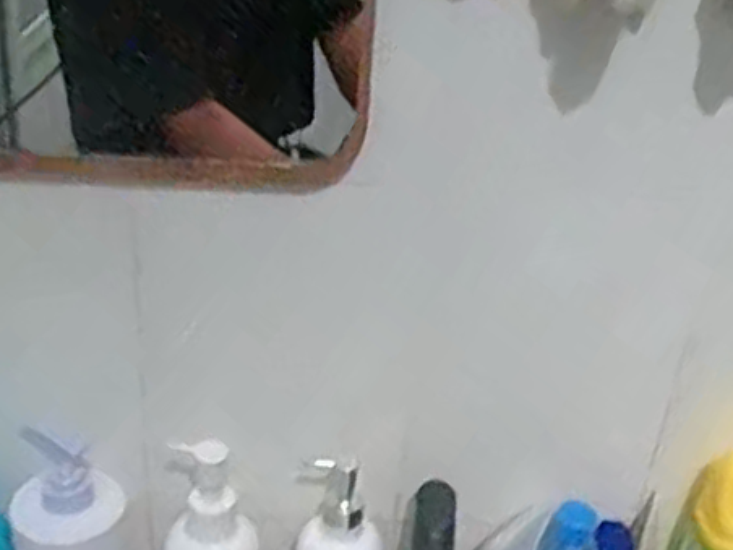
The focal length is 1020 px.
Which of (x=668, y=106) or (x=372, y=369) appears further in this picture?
(x=372, y=369)

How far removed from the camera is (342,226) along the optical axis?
70.4 centimetres

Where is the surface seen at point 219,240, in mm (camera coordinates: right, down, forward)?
(-102, -23, 718)

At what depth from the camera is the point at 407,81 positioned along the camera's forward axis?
2.124 ft

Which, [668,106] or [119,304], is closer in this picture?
[668,106]

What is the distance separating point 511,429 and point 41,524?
0.362 m

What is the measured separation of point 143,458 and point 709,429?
0.444 m

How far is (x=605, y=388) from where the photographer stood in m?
0.775

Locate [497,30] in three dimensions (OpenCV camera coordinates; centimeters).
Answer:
(8.0, -14.9, 63.2)

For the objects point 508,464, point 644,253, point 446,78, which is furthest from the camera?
point 508,464

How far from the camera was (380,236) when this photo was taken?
71.6 cm

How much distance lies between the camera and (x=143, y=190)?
68.7 centimetres

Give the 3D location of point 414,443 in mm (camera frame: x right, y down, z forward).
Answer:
(38, 134, 800)

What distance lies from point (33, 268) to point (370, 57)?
0.280 meters

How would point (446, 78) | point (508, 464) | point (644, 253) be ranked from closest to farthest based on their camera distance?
point (446, 78)
point (644, 253)
point (508, 464)

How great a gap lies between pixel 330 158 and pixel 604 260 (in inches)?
8.35

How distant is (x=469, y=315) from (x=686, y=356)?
16.6 cm

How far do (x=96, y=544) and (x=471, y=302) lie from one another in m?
0.325

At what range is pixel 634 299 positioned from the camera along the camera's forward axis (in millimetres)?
741

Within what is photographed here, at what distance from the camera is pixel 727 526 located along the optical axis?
0.758 m

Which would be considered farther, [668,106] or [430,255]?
[430,255]

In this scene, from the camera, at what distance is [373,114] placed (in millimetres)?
656

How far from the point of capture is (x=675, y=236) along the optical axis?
706mm
